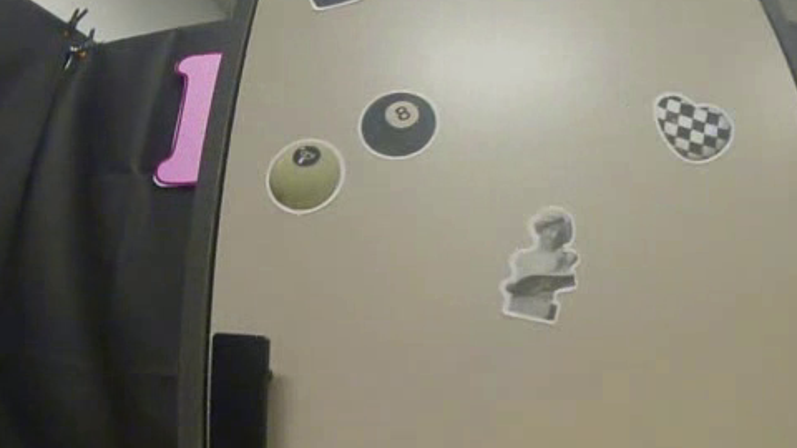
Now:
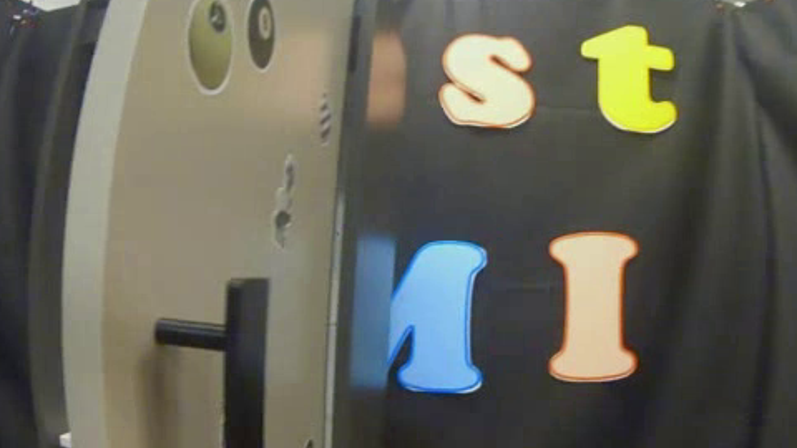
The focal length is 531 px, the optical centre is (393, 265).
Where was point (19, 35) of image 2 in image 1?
[77, 70]
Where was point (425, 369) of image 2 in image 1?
hidden
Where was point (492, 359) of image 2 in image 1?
hidden
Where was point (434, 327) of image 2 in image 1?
hidden
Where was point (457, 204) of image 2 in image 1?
hidden
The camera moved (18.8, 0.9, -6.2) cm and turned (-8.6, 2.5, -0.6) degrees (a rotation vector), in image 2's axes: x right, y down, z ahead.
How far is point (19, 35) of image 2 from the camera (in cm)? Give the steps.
In image 1: (77, 70)
Lens distortion: too large to triangulate
Estimated depth ≈ 105.7 cm
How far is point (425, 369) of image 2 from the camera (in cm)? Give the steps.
In image 1: hidden, so can't triangulate
Estimated depth ≈ 103.4 cm
